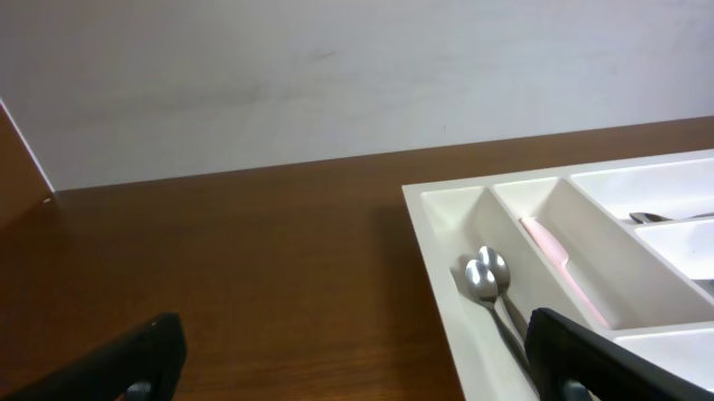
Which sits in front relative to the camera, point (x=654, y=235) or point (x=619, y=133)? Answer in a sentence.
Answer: In this photo, of point (x=654, y=235) and point (x=619, y=133), the one closer to the camera is point (x=654, y=235).
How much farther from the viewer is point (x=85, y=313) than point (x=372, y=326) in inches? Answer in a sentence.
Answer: The extra depth of point (x=85, y=313) over point (x=372, y=326) is 2.1 inches.
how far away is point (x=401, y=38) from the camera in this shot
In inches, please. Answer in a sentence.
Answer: In this image, the depth of point (x=401, y=38) is roughly 21.1 inches.
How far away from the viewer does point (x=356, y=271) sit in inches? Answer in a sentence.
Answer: In this image, the depth of point (x=356, y=271) is roughly 14.6 inches.
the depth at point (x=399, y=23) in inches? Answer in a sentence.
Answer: The picture puts point (x=399, y=23) at a depth of 20.8 inches.
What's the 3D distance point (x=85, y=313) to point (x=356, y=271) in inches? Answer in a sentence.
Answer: Between point (x=85, y=313) and point (x=356, y=271), the distance is 10.9 inches.
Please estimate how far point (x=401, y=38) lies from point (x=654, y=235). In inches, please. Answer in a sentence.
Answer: The straight-line distance between point (x=401, y=38) and point (x=654, y=235) is 15.9 inches.
